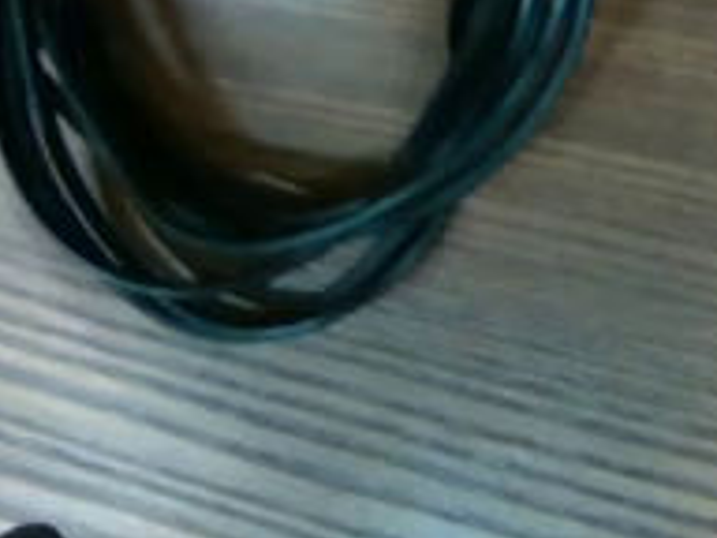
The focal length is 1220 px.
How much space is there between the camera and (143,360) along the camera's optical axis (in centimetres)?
25.2

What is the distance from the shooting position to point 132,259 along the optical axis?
0.24 metres

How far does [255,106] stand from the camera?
231 mm

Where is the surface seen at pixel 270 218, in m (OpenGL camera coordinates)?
(-0.014, 0.009, -0.227)

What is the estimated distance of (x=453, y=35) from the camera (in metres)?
0.21

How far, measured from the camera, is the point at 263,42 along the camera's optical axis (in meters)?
0.23

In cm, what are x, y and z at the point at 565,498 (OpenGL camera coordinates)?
(3.5, -3.9, -20.8)

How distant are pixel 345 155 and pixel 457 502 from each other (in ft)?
0.21

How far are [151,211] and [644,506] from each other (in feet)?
0.34

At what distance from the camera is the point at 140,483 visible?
256 mm

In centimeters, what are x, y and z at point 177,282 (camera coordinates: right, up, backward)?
(-3.1, -0.2, -23.8)

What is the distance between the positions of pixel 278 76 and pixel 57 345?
0.243 ft

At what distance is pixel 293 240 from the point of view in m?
0.22

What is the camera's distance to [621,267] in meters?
0.20

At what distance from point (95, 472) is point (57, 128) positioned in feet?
0.22

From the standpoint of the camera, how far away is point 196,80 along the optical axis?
0.777 feet

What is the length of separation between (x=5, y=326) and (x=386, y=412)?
88mm
